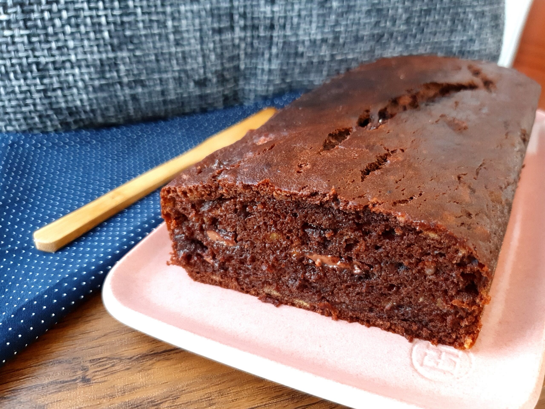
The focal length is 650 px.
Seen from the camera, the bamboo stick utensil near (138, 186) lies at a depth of 27.9 centimetres.
